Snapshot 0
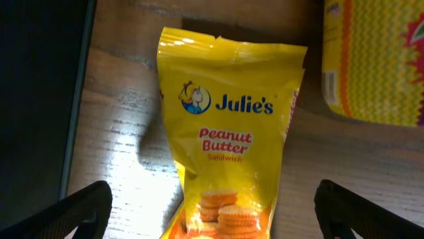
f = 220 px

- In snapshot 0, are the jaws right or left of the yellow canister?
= left
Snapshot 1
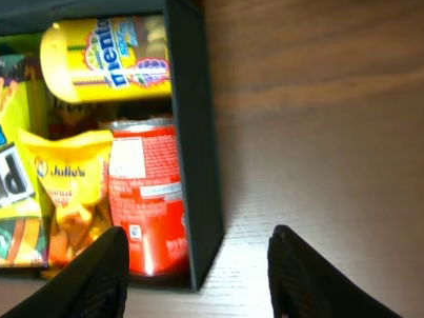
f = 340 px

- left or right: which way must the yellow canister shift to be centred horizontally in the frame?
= right
